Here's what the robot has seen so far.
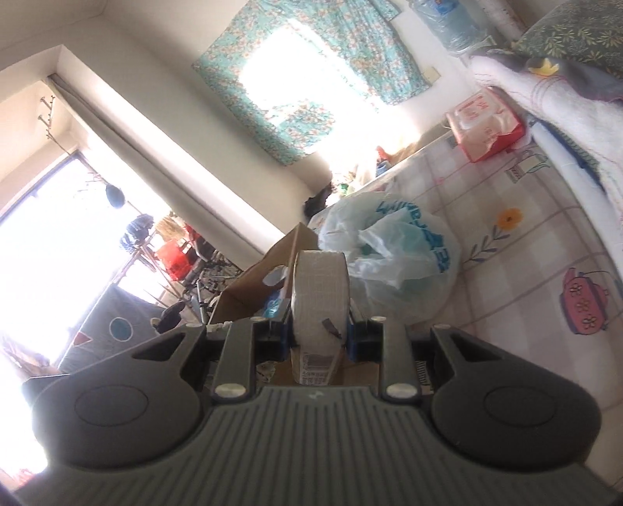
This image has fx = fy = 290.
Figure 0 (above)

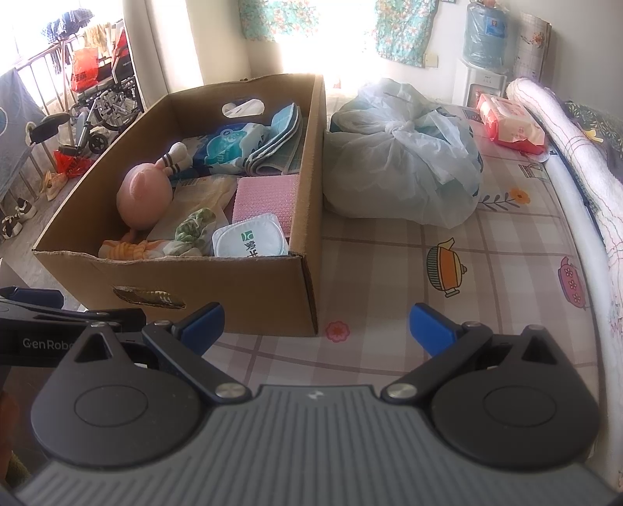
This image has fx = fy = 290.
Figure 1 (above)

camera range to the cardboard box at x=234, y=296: 0.21 metres
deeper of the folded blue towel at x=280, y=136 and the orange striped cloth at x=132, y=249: the folded blue towel
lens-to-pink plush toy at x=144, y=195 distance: 0.30 metres
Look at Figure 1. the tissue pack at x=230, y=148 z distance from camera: 0.40 metres
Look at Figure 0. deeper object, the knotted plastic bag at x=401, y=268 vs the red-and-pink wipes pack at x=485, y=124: the red-and-pink wipes pack
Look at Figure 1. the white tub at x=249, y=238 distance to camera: 0.26 metres
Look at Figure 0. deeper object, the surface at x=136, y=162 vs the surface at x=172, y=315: the surface at x=172, y=315
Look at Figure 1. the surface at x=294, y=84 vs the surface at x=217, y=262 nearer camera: the surface at x=217, y=262
